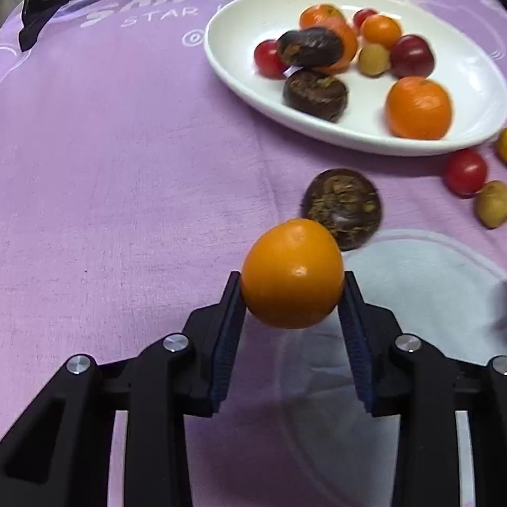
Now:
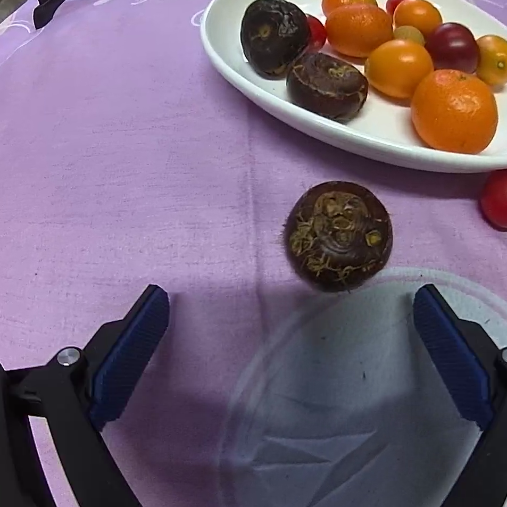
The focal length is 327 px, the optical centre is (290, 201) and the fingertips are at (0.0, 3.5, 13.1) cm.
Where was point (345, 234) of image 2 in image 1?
[350, 205]
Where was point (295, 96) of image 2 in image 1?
[296, 103]
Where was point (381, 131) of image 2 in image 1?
[363, 127]
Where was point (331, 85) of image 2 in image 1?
[323, 94]
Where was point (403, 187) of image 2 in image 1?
[384, 170]
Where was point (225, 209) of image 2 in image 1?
[250, 198]
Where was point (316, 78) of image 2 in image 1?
[310, 90]
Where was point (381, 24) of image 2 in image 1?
[351, 39]
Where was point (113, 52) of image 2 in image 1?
[114, 72]
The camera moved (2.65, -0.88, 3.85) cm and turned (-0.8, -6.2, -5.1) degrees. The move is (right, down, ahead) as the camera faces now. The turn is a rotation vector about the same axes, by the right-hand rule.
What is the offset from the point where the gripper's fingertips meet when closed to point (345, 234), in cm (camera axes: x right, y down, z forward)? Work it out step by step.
In image 1: (350, 205)
Lens distortion: small
With the camera's turn undone = (350, 205) rotated by (0.8, 6.2, 5.1) degrees = (387, 208)
Shift in x = 387 - 345 = 42 px
Pixels from centre = 387 - 290 = 97 px
Depth = (focal length × move right - pixels from centre × move ahead) / shift = (327 × 2.65 - 97 × 3.85) / 42 = (866.55 - 373.45) / 42 = 493.1 / 42 = 11.7 cm
Right of the camera = (x - centre x) × depth / focal length = (345 - 290) × 11.7 / 327 = 2.0 cm
Down from the camera = (y - centre y) × depth / focal length = (234 - 201) × 11.7 / 327 = 1.2 cm
From the fingertips = (right, down, depth) - fingertips = (2.0, 1.2, 11.7) - (0.0, 3.5, 13.1) = (2.0, -2.3, -1.4) cm
Between the fingers? no
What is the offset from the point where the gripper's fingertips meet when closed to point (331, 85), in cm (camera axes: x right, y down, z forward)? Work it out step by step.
In image 1: (323, 94)
Lens distortion: small
With the camera's turn undone = (323, 94) rotated by (0.8, 6.2, 5.1) degrees = (369, 92)
Shift in x = 369 - 331 = 38 px
Pixels from centre = 369 - 290 = 79 px
Depth = (focal length × move right - pixels from centre × move ahead) / shift = (327 × 2.65 - 79 × 3.85) / 38 = (866.55 - 304.15) / 38 = 562.4 / 38 = 14.8 cm
Right of the camera ≈ 1.9 cm
Down from the camera ≈ -5.5 cm
From the fingertips = (right, down, depth) - fingertips = (1.9, -5.5, 14.8) - (0.0, 3.5, 13.1) = (1.9, -9.0, 1.7) cm
Between the fingers? no
